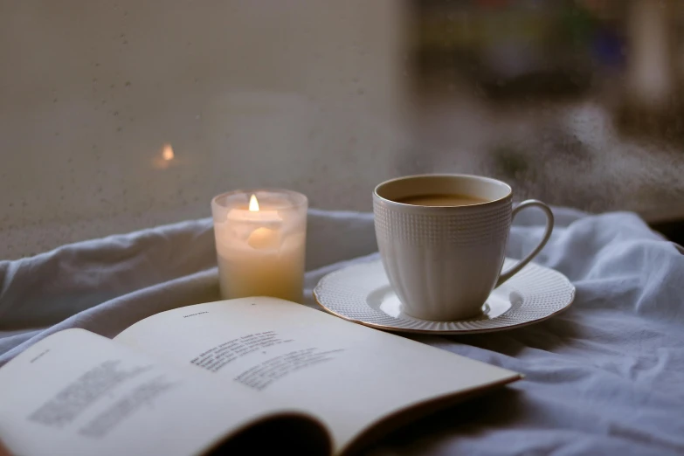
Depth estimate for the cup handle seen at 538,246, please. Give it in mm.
705
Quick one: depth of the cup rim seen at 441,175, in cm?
71.0
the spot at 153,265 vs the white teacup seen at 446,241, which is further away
spot at 153,265
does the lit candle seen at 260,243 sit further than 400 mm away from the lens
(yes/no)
Yes.
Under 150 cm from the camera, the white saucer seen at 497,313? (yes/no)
Yes.
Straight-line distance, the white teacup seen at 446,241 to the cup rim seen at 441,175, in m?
0.077
